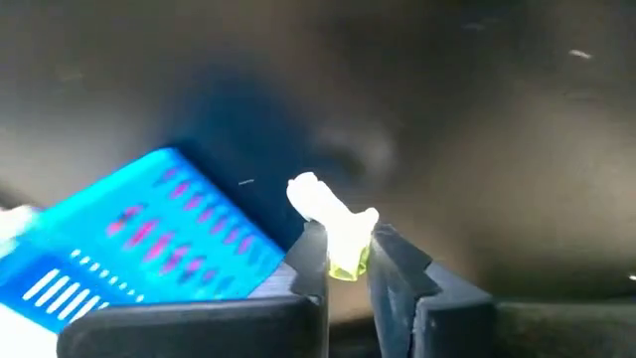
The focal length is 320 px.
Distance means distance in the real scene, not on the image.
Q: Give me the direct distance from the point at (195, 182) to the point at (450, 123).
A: 0.10 m
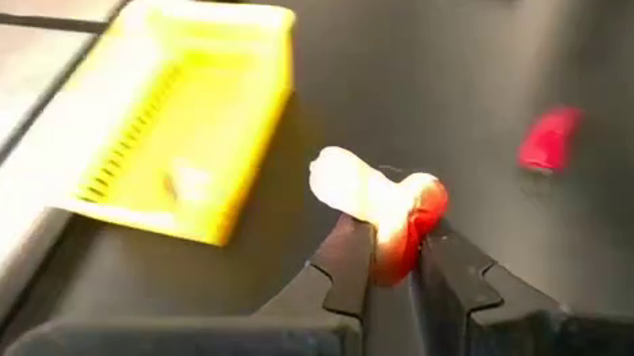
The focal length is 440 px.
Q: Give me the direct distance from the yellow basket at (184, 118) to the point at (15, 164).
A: 1.49 m
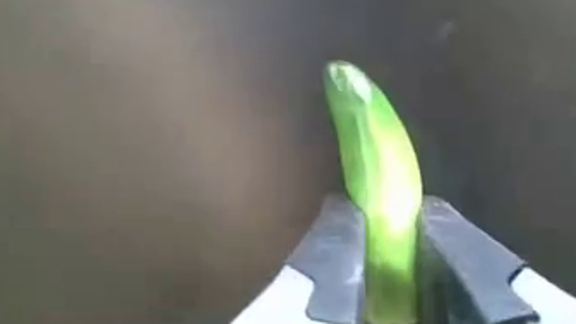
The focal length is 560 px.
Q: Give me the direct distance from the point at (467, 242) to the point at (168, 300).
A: 0.07 m
